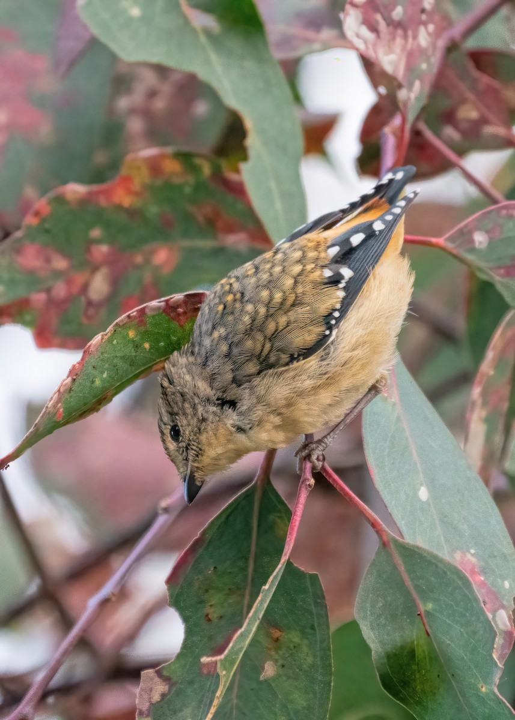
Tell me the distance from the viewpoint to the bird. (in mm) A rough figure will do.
Around 262 millimetres
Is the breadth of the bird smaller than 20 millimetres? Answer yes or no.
No
